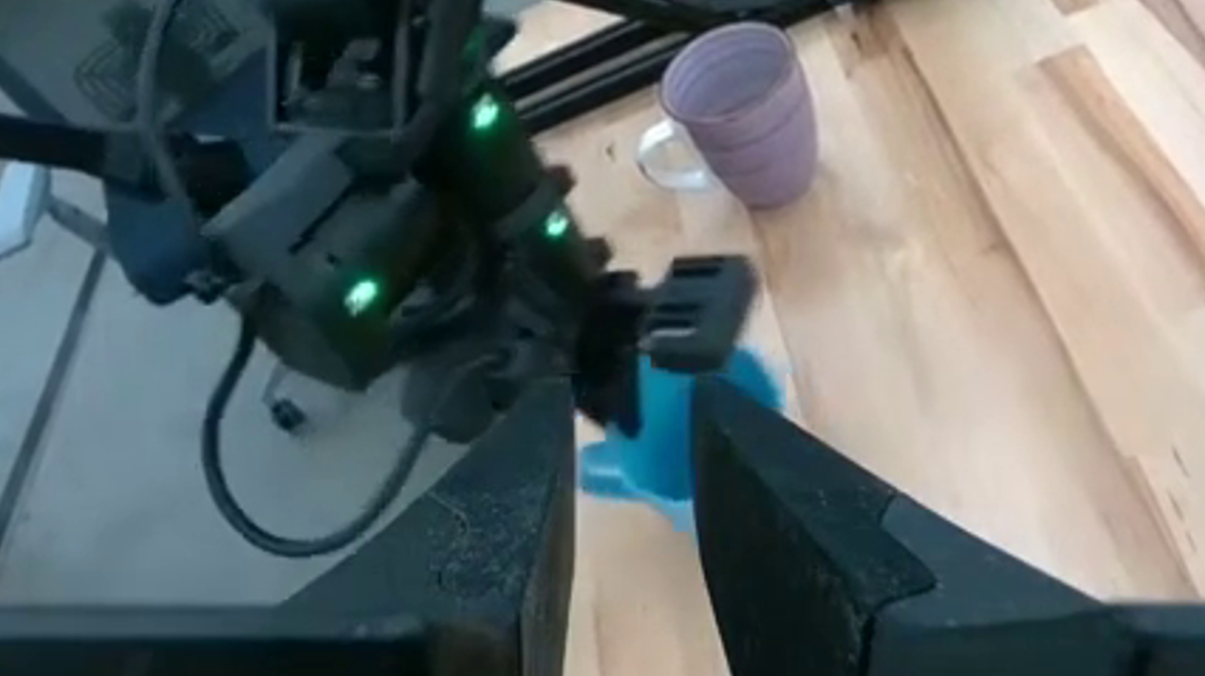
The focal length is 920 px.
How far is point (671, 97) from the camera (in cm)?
57.3
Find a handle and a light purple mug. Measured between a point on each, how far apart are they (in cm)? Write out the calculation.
Handle: at (683, 179), depth ≈ 61.0 cm
Light purple mug: at (734, 83), depth ≈ 58.2 cm
Gap across the image ≈ 6.5 cm
Depth gap = 61.0 − 58.2 = 2.8 cm
Total distance = √(gap across the image² + depth gap²) = √(6.5² + 2.8²) = 7.1 cm
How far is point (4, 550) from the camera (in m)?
2.130
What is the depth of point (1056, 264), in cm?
50.3
